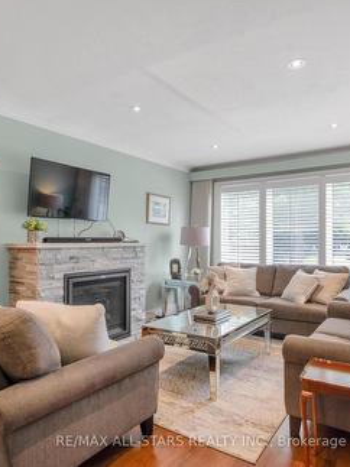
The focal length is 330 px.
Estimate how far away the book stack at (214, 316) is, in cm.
312.2
